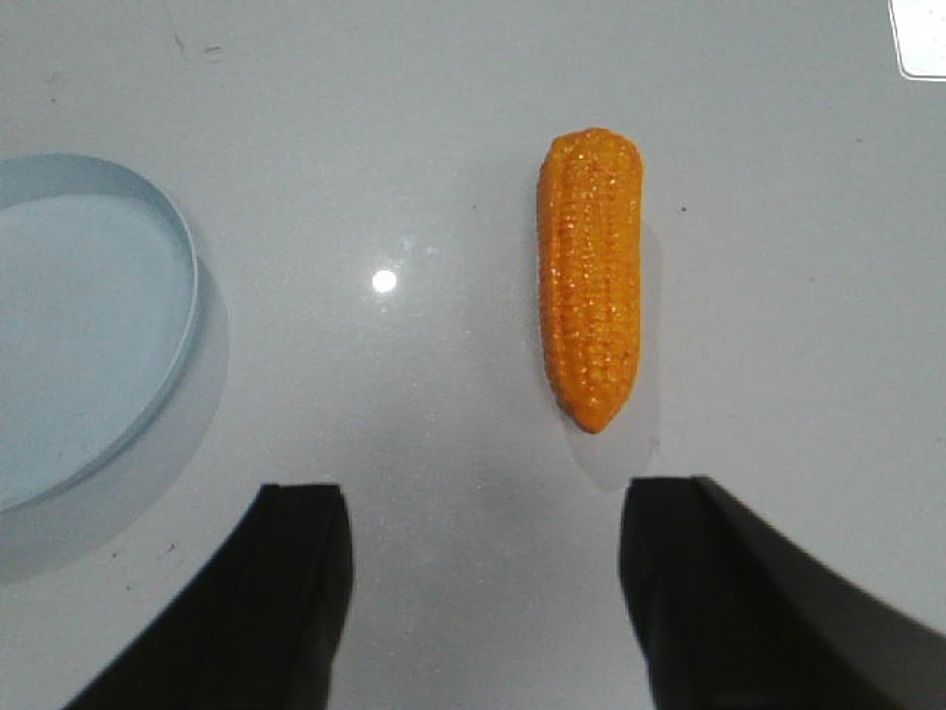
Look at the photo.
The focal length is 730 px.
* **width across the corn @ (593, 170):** 39 mm
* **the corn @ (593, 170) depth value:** 306 mm
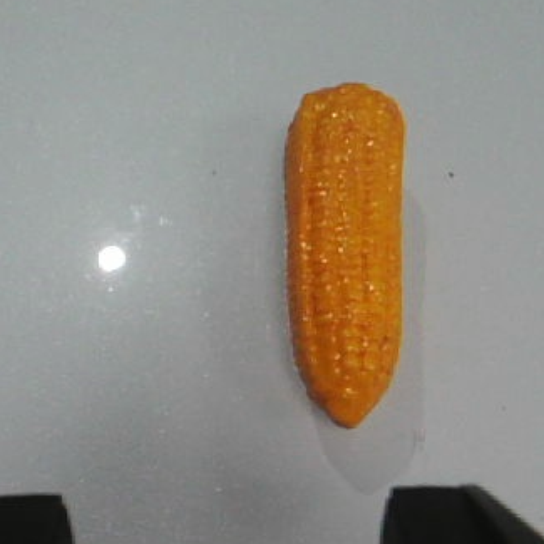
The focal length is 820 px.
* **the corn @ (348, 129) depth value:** 306 mm
